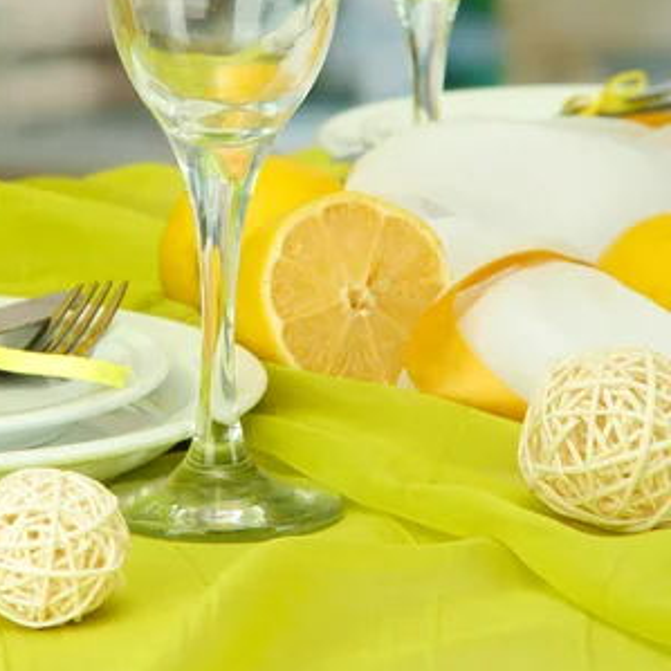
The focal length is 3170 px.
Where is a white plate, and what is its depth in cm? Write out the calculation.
Pixel: (456, 108)
Edges: (317, 138), (598, 88)
Size in the image = sqrt((598 - 317)^2 + (138 - 88)^2) = 285 px
Physical size ≈ 10.4 cm
Distance = focal length * physical size / size in the image = 3170 * 10.4 / 285 = 115.7 cm
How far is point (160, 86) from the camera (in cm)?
72.2
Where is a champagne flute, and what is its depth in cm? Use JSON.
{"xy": [223, 37], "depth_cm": 71.2}
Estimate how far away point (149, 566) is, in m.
0.728
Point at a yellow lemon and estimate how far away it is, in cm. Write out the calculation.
Pixel: (339, 286)
Edges: (239, 322), (443, 250)
Size in the image = sqrt((443 - 239)^2 + (322 - 250)^2) = 216 px
Physical size ≈ 5.9 cm
Distance = focal length * physical size / size in the image = 3170 * 5.9 / 216 = 86.6 cm
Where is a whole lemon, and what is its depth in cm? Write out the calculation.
Pixel: (261, 209)
Edges: (160, 272), (322, 169)
Size in the image = sqrt((322 - 160)^2 + (272 - 169)^2) = 192 px
Physical size ≈ 5.7 cm
Distance = focal length * physical size / size in the image = 3170 * 5.7 / 192 = 94.1 cm
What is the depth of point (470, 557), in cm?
73.2
